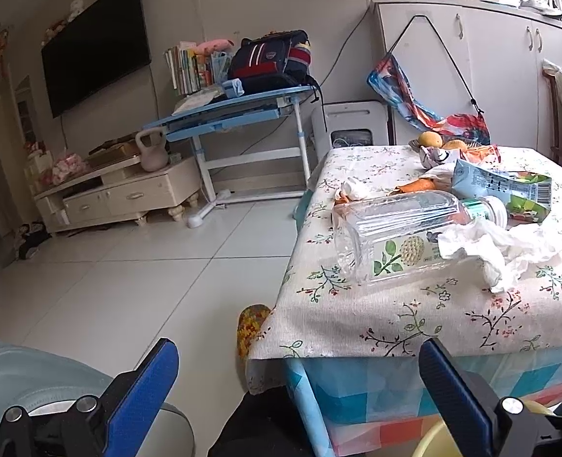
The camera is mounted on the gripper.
the flattened blue-green carton at (503, 183) range from camera: 270 mm
est. distance the spot at (318, 76) to the spot at (77, 288): 1658 mm
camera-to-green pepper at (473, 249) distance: can't see any green pepper
sensor-to-floral tablecloth at (542, 311) distance: 160 mm
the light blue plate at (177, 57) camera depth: not in frame
